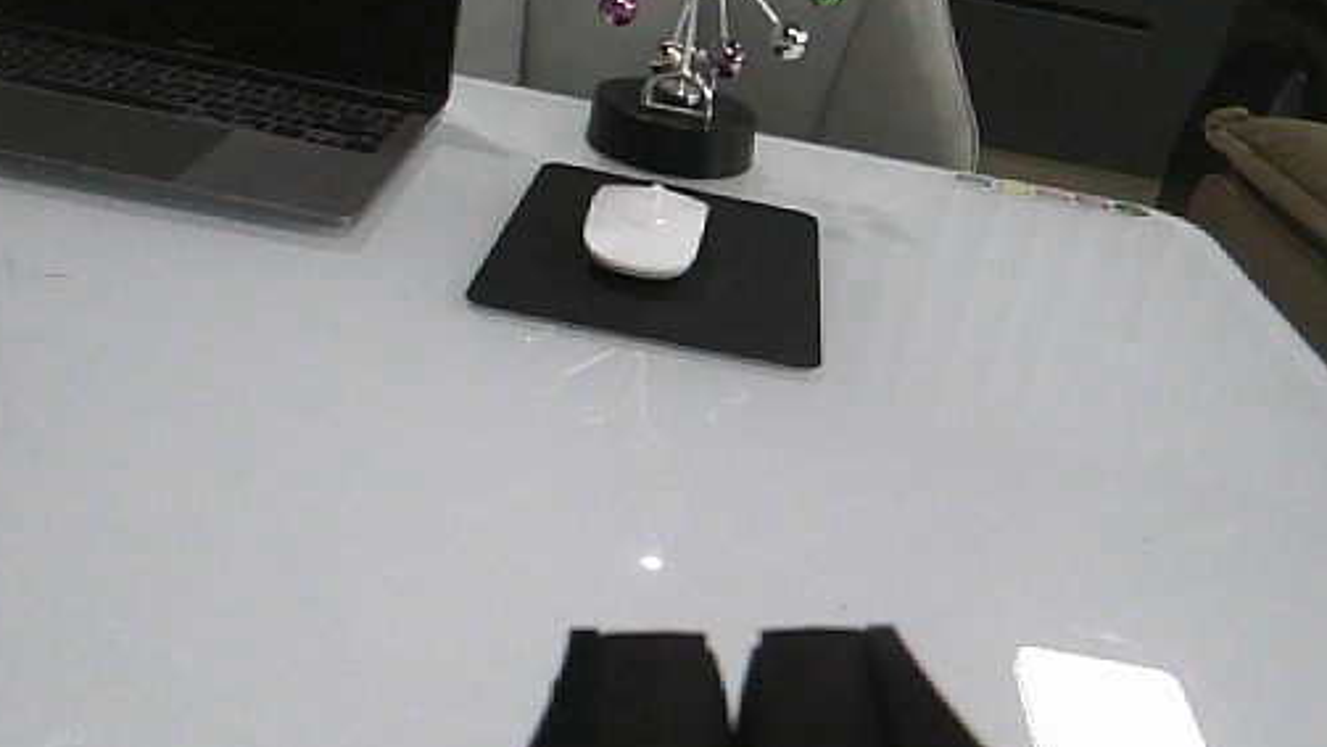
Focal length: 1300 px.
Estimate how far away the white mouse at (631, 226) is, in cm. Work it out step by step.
Real size ≈ 5.5 cm
Opposite edges: (590, 215), (696, 245)
Size in the image = √((696 - 590)² + (245 - 215)²) = 110 px
Depth = focal length × real size / size in the image = 1300 × 5.5 / 110 = 65.0 cm
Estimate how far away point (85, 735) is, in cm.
32.5
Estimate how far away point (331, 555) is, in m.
0.404
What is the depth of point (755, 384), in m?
0.562
